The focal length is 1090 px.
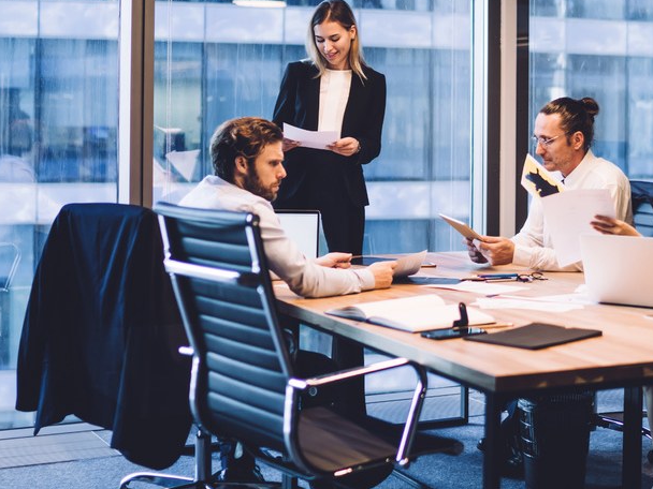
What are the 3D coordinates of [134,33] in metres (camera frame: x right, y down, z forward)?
(-0.73, -0.81, 4.22)

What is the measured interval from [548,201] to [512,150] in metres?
1.65

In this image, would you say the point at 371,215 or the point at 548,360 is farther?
the point at 371,215

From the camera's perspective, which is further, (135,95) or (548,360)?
(135,95)

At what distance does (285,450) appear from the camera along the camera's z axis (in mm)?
2374

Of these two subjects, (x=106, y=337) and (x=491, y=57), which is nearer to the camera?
(x=106, y=337)

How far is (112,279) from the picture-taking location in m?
2.92

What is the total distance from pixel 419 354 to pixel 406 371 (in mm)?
2924

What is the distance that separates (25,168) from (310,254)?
132cm

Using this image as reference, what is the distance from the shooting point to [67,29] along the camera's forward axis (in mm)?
4366

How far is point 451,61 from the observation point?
496 cm

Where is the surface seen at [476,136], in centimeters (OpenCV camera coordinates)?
(69, -50, 497)

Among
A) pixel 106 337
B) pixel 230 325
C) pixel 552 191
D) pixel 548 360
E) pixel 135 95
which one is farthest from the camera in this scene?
pixel 135 95

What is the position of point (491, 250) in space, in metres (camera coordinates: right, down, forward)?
(0.56, 0.02, 3.69)

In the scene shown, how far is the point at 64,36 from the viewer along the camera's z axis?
4.37 metres

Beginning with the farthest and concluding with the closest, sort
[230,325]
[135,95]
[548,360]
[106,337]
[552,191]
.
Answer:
1. [135,95]
2. [552,191]
3. [106,337]
4. [230,325]
5. [548,360]

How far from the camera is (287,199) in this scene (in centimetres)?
413

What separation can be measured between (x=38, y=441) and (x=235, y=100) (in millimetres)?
1544

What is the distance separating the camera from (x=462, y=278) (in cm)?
345

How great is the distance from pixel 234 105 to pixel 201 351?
2.05m

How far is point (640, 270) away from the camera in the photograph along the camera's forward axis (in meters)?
2.73

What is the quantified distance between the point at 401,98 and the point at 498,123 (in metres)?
0.45

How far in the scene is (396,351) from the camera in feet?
7.70
